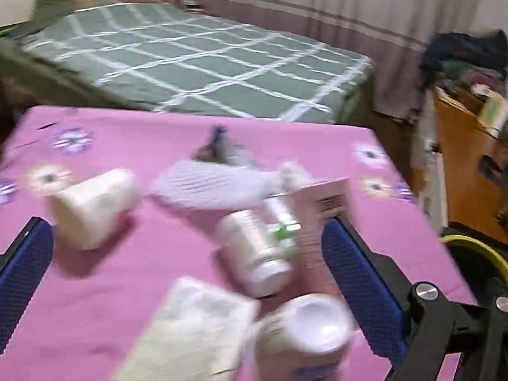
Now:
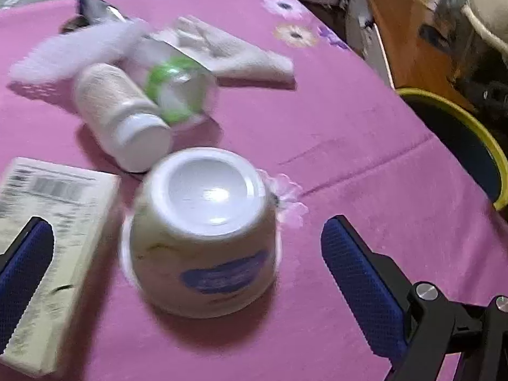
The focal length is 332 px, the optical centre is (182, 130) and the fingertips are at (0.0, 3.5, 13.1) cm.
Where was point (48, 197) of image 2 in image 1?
[208, 311]
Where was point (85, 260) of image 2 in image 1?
[234, 356]
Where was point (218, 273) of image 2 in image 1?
[314, 371]
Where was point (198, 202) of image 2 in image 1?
[314, 330]
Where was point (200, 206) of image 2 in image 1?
[315, 333]
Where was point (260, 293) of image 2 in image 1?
out of view
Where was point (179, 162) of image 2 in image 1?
[304, 304]
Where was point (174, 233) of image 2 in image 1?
[298, 347]
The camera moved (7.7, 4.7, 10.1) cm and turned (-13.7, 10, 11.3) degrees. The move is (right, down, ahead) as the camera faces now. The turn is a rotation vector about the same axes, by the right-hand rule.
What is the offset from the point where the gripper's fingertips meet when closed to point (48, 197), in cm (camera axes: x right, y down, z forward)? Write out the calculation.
In image 1: (208, 311)
Lens distortion: too large to triangulate
Estimated depth ~ 17.6 cm
Right of the camera ~ -7.7 cm
Down from the camera ~ 3.8 cm
Offset = (right, down, depth) - fingertips = (-7.7, 3.8, 17.6) - (0.0, 3.5, 13.1) = (-7.7, 0.3, 4.5) cm
Between the fingers? no
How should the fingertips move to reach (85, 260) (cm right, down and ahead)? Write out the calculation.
In image 1: (234, 356)
Lens distortion: too large to triangulate
Estimated depth ~ 14.8 cm
Right of the camera ~ -4.7 cm
Down from the camera ~ 6.3 cm
Offset = (right, down, depth) - fingertips = (-4.7, 6.3, 14.8) - (0.0, 3.5, 13.1) = (-4.7, 2.8, 1.7) cm
Between the fingers? no
